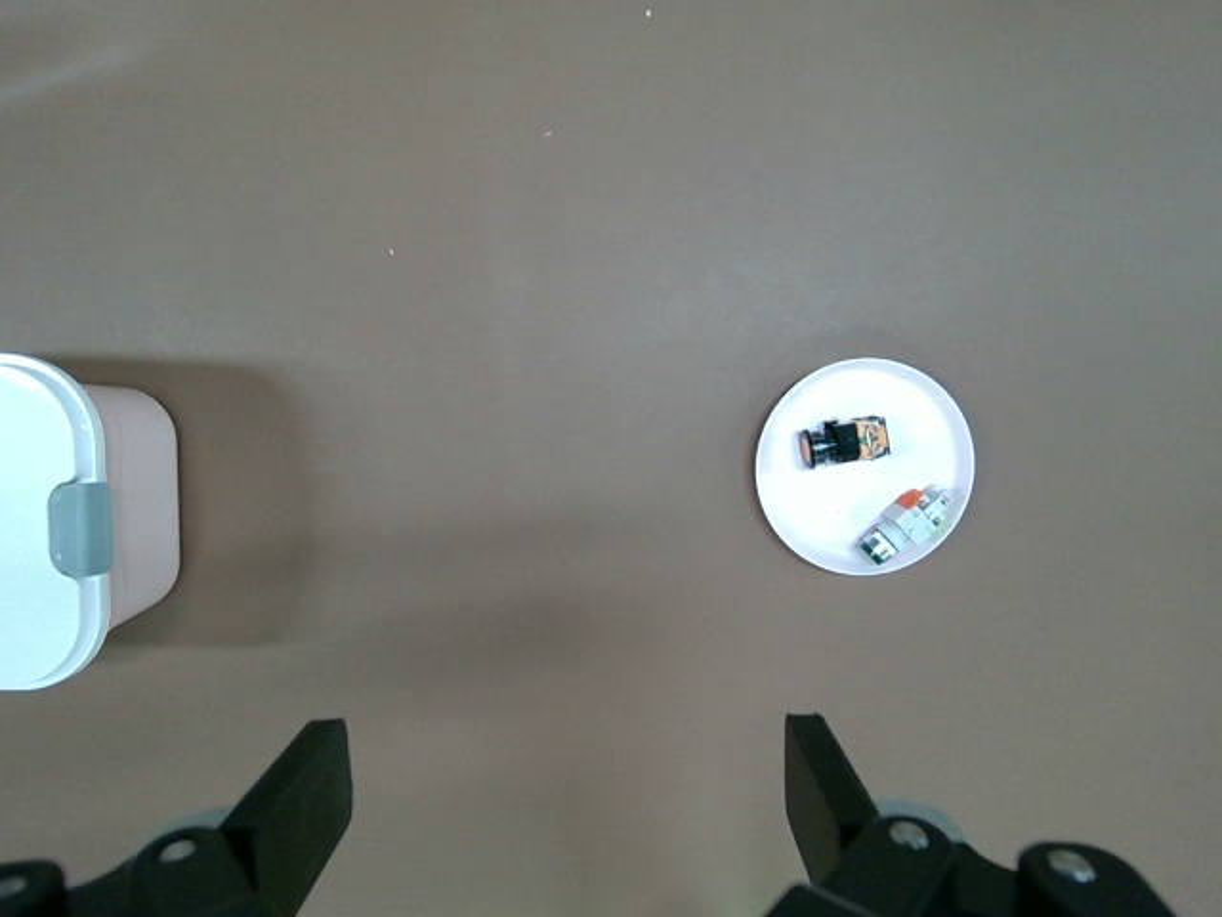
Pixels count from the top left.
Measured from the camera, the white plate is 25.3 inches away.
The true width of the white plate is 7.3 inches.
